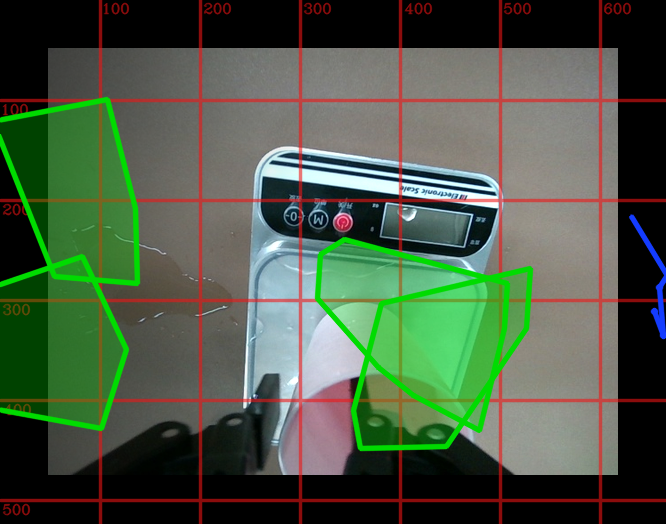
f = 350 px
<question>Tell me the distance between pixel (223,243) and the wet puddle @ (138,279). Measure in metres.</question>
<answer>That's roughly 0.064m.</answer>
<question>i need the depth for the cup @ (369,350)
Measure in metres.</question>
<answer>0.149m or so.</answer>
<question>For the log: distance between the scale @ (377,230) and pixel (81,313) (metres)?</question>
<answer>roughly 0.212m</answer>
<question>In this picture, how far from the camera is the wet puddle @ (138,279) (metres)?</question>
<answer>Around 0.231m.</answer>
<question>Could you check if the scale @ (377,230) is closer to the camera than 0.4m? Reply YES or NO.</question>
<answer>YES</answer>
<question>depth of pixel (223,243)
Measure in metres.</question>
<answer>0.225m or so.</answer>
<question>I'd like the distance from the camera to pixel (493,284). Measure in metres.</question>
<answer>Depth: 0.244m.</answer>
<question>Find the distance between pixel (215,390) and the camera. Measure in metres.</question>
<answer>0.266m.</answer>
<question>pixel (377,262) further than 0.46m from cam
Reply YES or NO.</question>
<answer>NO</answer>
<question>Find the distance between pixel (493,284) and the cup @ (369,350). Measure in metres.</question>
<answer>My estimate is 0.138m.</answer>
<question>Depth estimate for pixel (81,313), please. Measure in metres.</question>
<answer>Approximately 0.238m.</answer>
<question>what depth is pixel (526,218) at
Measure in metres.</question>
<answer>0.228m from the camera.</answer>
